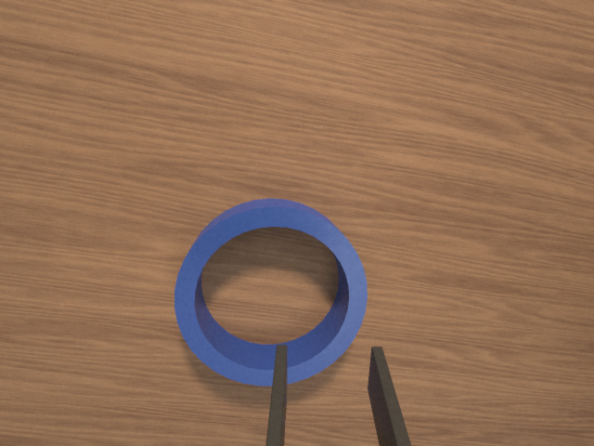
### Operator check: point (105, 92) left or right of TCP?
Left

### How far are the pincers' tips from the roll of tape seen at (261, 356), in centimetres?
7.6 centimetres

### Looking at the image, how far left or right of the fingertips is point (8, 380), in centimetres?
Left: 16.9 centimetres

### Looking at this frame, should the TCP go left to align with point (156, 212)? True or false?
True

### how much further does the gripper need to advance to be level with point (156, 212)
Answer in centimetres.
7.0 centimetres

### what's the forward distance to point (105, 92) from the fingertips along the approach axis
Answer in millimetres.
75 millimetres

